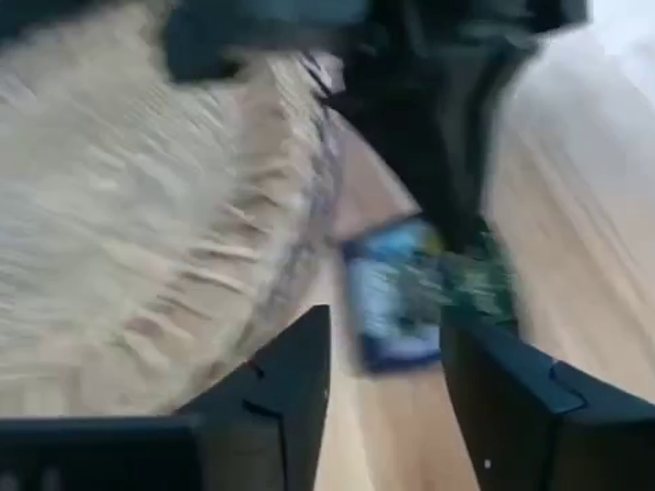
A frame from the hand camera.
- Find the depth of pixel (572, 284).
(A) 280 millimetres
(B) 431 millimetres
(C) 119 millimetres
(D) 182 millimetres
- D
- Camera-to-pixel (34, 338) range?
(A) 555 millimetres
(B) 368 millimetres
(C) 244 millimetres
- C
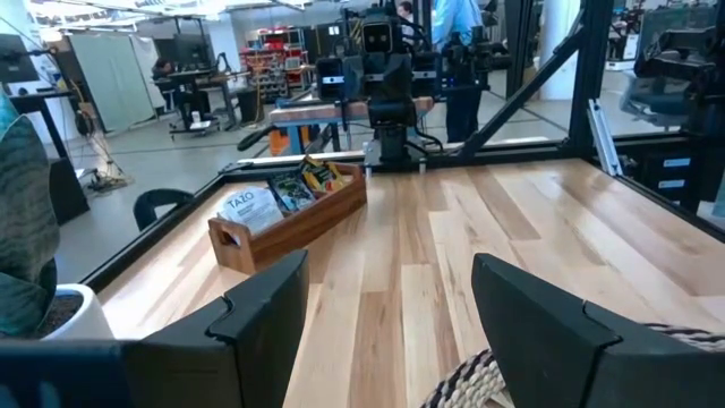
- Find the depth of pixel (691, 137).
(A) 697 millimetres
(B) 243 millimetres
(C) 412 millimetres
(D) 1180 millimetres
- A
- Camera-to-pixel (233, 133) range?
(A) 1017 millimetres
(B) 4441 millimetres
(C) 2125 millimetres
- B
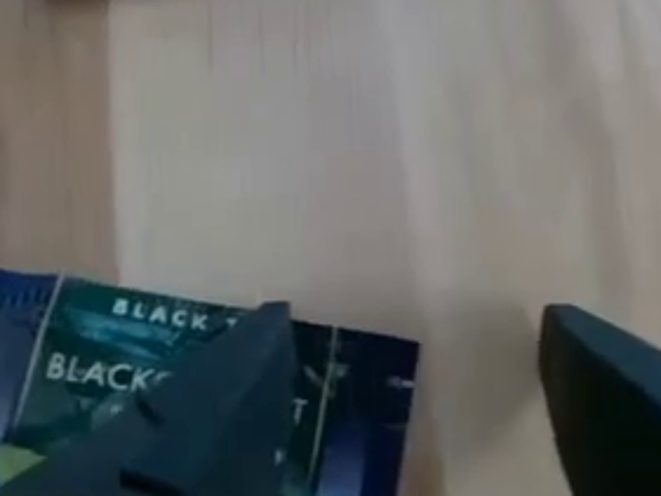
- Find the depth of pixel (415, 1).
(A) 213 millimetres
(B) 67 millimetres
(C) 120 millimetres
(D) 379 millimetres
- C
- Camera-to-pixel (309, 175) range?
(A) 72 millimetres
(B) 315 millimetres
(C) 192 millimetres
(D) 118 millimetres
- D
